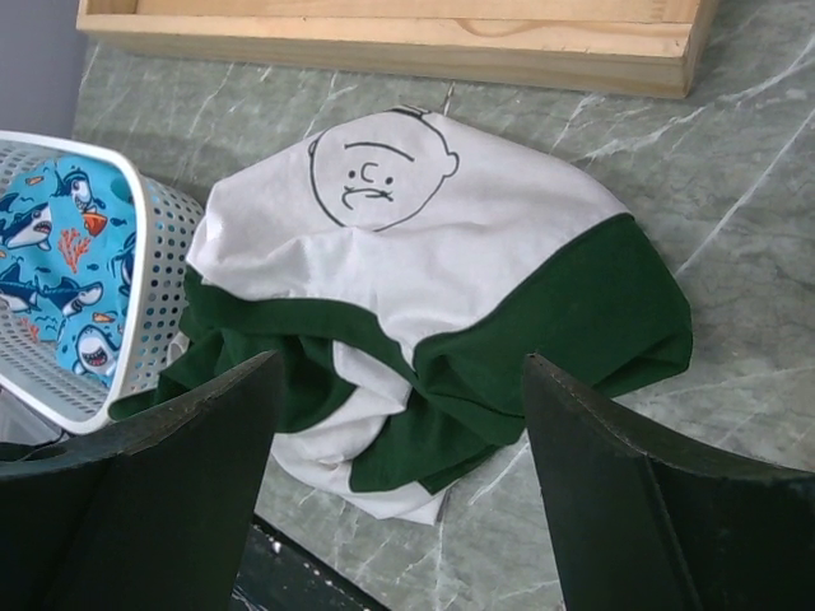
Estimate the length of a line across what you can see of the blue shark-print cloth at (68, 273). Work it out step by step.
True size ~ 19.8 cm
Edge pixels: (68, 157), (68, 368)
Size in the image = 368 - 157 = 211 px
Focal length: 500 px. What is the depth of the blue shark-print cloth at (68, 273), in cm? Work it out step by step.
Distance = focal length * true size / size in the image = 500 * 19.8 / 211 = 46.9 cm
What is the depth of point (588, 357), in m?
0.231
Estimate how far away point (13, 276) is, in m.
0.537
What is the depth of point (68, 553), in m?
0.061
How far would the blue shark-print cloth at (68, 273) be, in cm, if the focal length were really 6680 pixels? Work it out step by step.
Distance = focal length * true size / size in the image = 6680 * 19.8 / 211 = 626.8 cm
